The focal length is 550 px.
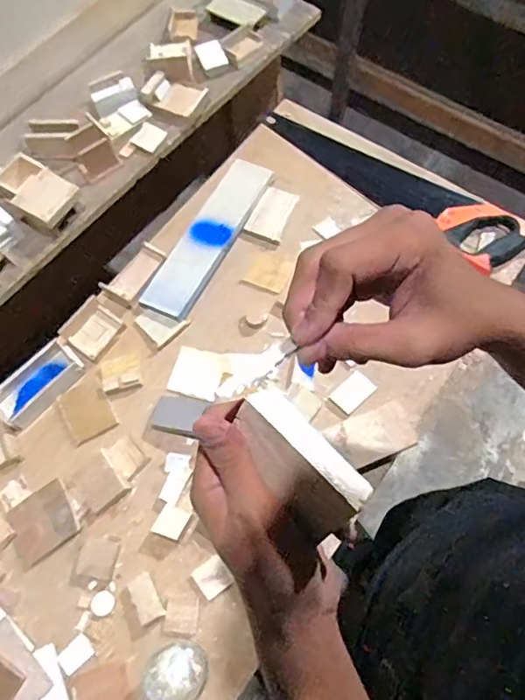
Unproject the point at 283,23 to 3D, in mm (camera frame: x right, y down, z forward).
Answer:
(40, -642, 1072)

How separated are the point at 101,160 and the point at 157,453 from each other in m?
0.518

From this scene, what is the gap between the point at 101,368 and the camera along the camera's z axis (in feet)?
2.698

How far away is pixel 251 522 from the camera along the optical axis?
28.4 cm

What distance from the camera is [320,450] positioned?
275 mm

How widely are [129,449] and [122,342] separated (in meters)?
0.168

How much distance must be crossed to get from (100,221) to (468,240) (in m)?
0.615

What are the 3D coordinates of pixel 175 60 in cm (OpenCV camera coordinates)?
(-15.8, -52.4, 99.0)

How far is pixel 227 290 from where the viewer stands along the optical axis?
86.8cm

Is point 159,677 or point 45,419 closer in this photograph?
point 159,677

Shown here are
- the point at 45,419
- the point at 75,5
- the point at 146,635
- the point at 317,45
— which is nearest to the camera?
the point at 146,635

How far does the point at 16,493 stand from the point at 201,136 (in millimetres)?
677

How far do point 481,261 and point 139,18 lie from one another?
750 millimetres

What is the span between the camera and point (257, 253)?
88.8 centimetres

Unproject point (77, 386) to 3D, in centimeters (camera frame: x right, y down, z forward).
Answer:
(-27.5, 5.4, 81.2)

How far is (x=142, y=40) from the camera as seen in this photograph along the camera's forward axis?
3.330 ft

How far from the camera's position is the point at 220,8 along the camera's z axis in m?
1.055

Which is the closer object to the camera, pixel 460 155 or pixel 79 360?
pixel 79 360

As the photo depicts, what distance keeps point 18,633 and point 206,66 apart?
0.964 m

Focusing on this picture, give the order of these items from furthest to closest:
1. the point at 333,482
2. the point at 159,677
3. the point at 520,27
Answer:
1. the point at 520,27
2. the point at 159,677
3. the point at 333,482

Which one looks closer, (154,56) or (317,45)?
(154,56)

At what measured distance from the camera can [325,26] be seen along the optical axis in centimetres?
178.8

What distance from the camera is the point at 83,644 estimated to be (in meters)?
0.681
